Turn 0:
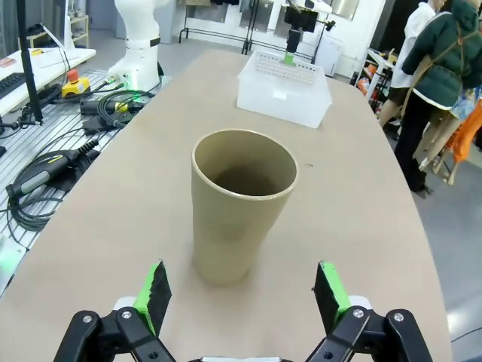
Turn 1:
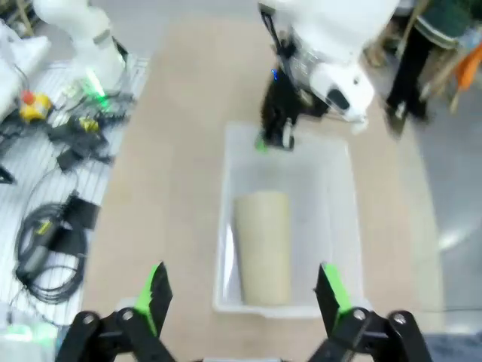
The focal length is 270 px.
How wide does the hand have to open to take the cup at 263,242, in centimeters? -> 7.6 centimeters
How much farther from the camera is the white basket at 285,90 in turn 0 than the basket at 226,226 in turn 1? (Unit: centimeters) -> 10.3 centimeters
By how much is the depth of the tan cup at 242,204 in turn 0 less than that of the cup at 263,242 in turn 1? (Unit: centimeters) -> 17.6 centimeters
